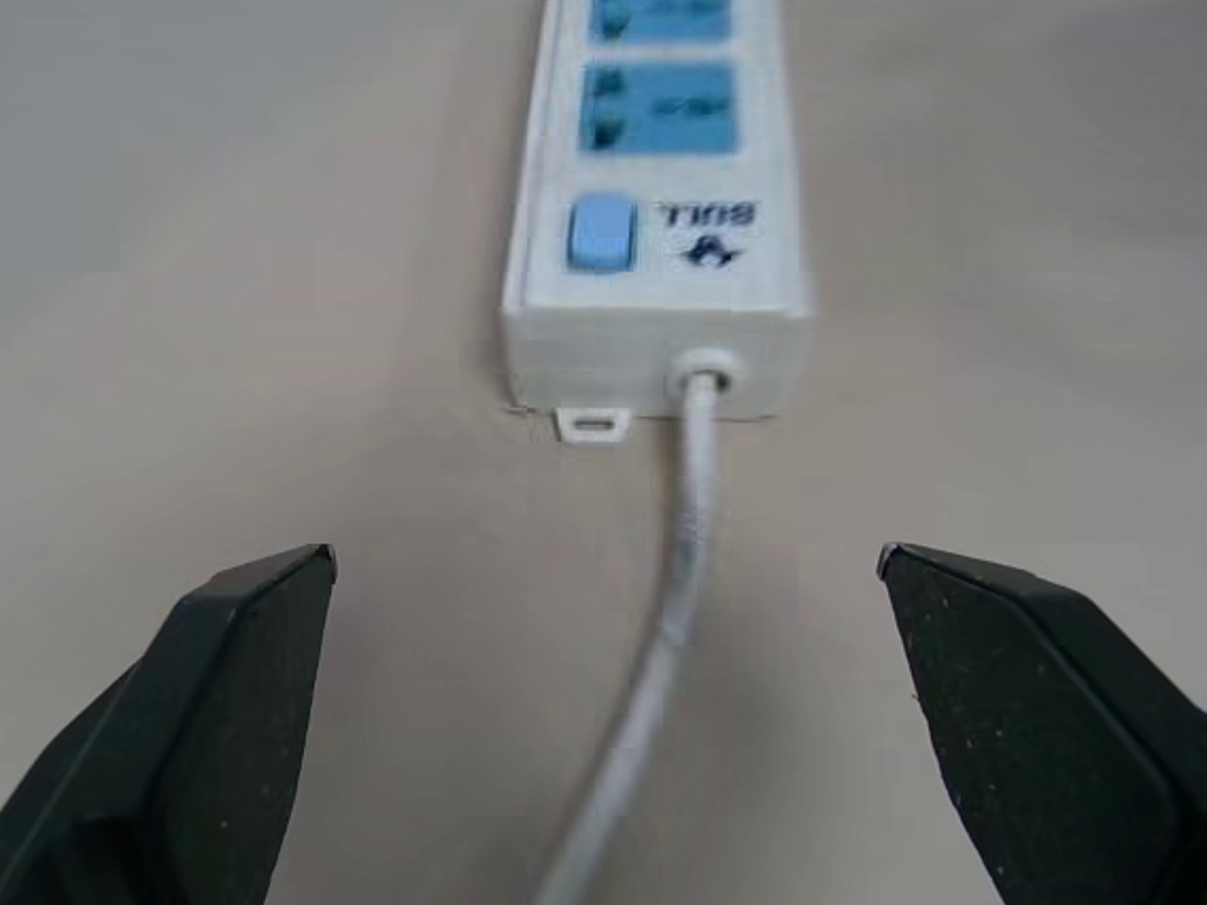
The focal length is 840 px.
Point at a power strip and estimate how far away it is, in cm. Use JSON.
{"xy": [657, 260], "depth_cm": 15.7}
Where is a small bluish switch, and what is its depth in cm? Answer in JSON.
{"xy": [604, 213], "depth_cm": 16.1}
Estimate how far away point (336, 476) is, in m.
0.179
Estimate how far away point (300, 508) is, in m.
0.175
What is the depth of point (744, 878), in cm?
12.6
